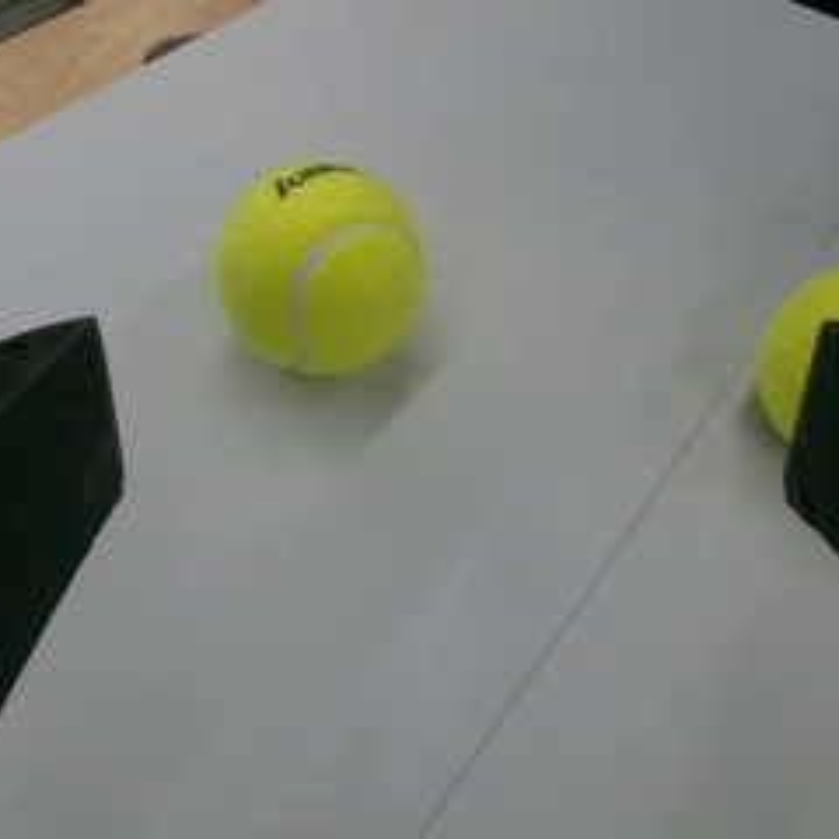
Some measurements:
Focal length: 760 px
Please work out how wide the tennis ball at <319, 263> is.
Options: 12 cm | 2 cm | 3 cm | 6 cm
6 cm
